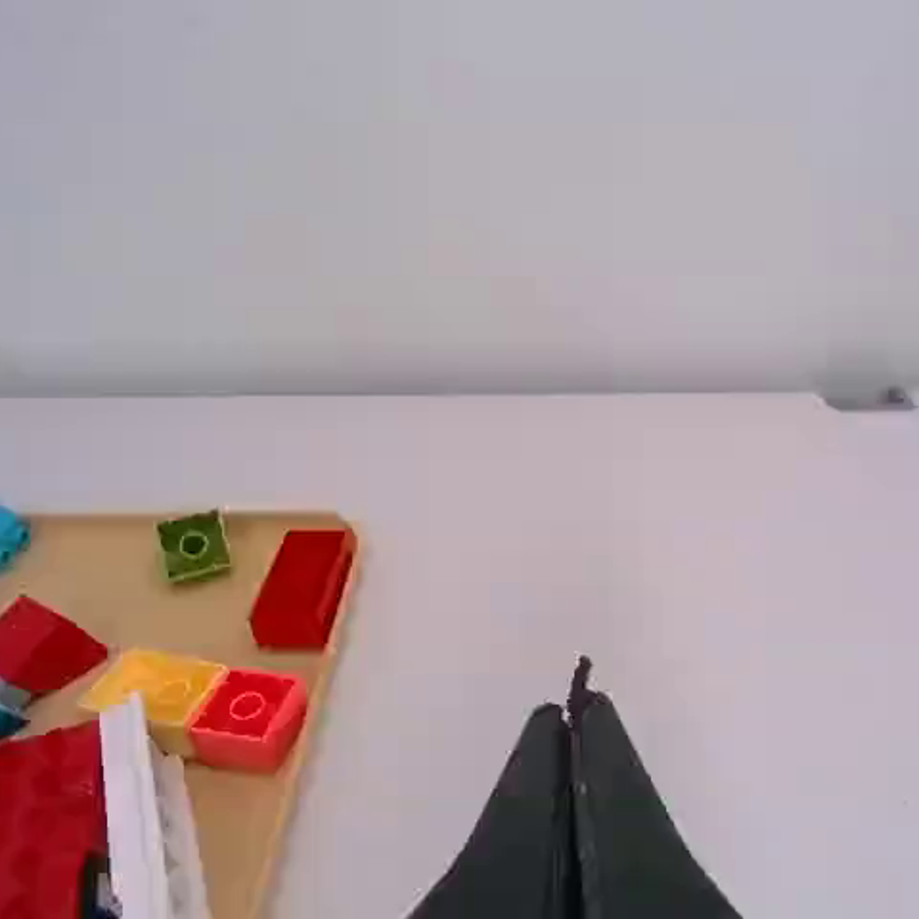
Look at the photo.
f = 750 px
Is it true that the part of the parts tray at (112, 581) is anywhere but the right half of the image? yes
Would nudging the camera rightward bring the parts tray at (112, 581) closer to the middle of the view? no
